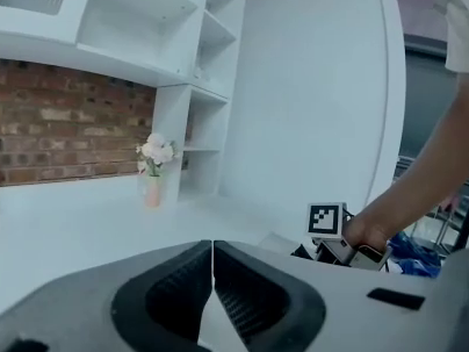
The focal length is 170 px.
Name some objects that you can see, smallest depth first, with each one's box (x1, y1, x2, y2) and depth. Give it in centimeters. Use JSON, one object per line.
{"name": "white flower bouquet", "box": [136, 134, 176, 177], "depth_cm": 57.7}
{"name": "pink vase", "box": [145, 175, 160, 208], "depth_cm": 67.5}

